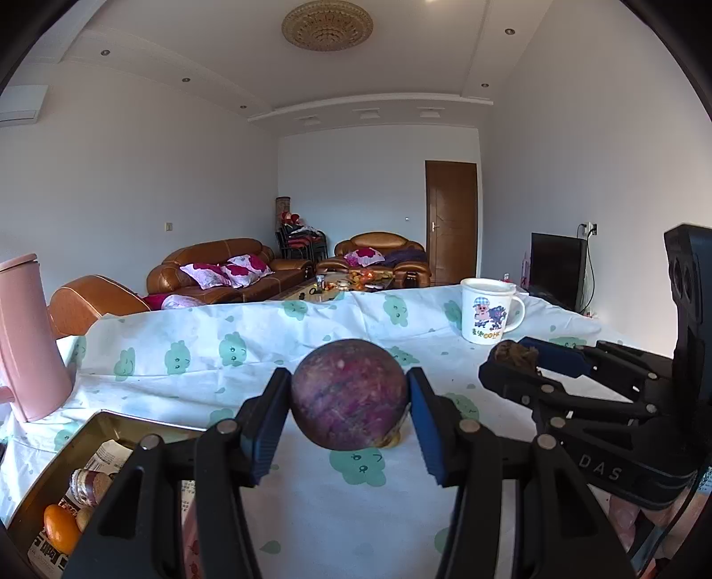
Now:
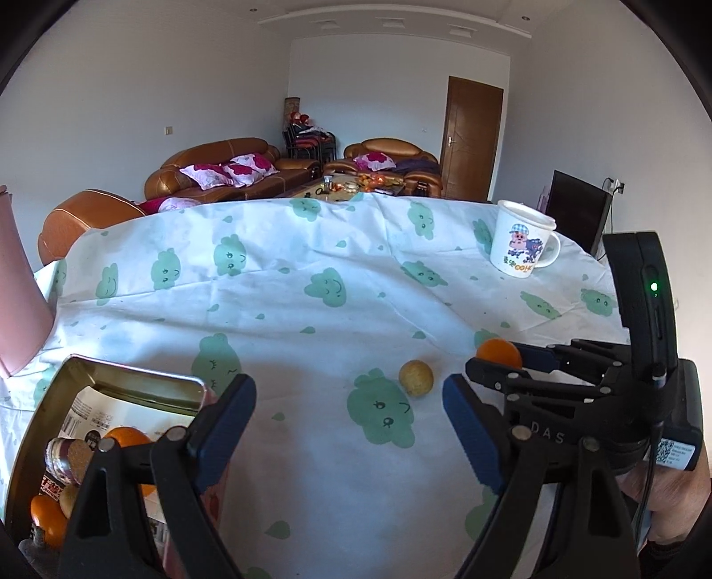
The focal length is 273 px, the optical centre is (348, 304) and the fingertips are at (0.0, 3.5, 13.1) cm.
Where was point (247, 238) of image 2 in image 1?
[247, 335]
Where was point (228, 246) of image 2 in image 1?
[231, 342]
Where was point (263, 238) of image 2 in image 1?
[260, 336]
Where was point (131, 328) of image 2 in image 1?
[150, 400]
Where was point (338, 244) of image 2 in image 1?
[324, 339]
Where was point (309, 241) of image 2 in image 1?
[299, 337]
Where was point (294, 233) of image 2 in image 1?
[286, 331]
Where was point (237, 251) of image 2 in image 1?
[239, 346]
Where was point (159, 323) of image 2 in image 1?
[174, 399]
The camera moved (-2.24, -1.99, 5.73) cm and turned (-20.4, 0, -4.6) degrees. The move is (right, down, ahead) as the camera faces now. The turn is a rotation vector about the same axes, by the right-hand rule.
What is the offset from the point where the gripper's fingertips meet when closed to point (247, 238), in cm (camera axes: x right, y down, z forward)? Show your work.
Same point in image 1: (247, 335)
Lens distortion: too large to triangulate
Depth by eye ≈ 32.8 cm
Right of the camera ≈ -13.0 cm
Down from the camera ≈ -8.6 cm
Offset = (right, down, depth) − fingertips = (-13.0, -8.6, 32.8) − (0.0, 3.5, 13.1) = (-13.0, -12.1, 19.7) cm
If I closed now, would that point be between the fingertips? no
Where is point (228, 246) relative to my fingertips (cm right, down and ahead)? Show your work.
Same point in image 1: (231, 342)
Lens distortion: too large to triangulate
Depth by eye ≈ 31.6 cm
Right of the camera ≈ -15.1 cm
Down from the camera ≈ -7.3 cm
Offset = (right, down, depth) − fingertips = (-15.1, -7.3, 31.6) − (0.0, 3.5, 13.1) = (-15.1, -10.8, 18.5) cm
If I closed now, would that point be between the fingertips? no
